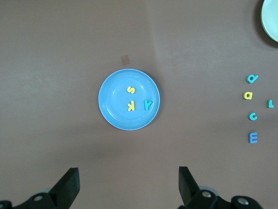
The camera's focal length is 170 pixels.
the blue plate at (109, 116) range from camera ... 56.0 cm
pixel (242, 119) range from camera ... 56.0 cm
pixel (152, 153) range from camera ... 58.3 cm
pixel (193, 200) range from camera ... 10.0 cm
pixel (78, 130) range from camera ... 58.2 cm
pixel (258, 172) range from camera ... 57.7 cm
